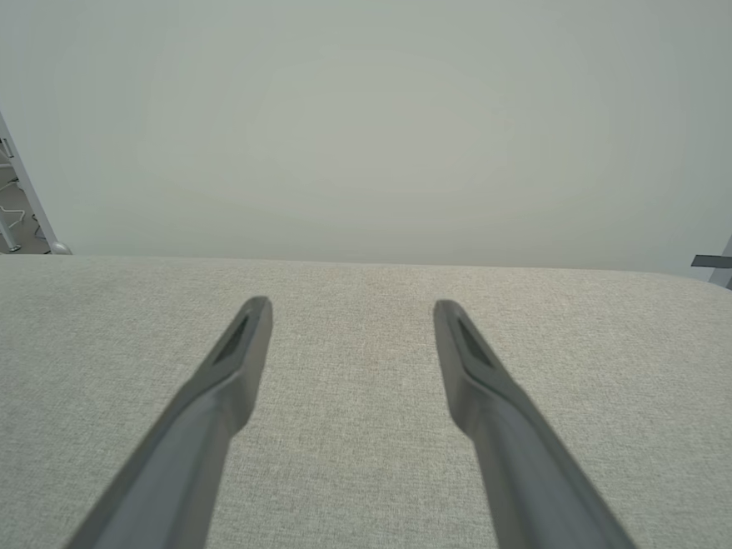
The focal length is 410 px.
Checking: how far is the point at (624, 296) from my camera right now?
About 41.9 centimeters.
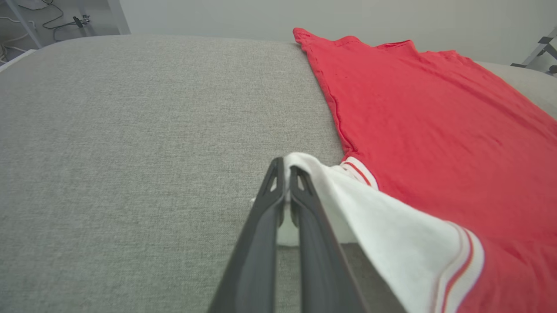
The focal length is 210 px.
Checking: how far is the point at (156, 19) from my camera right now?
About 51.4 centimeters.
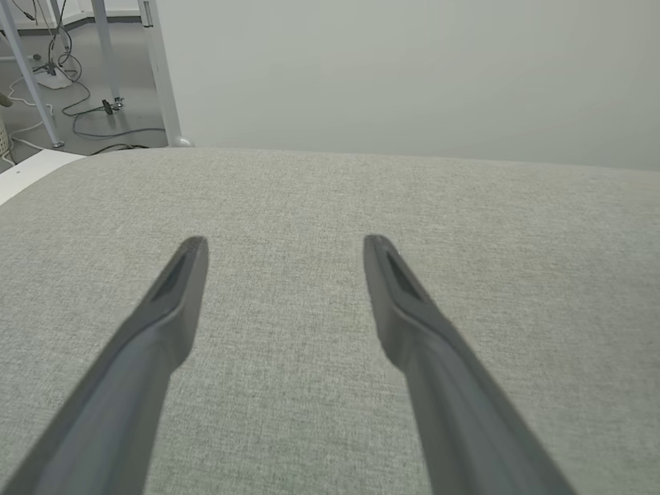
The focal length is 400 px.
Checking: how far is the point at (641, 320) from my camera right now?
About 22.0 centimeters.
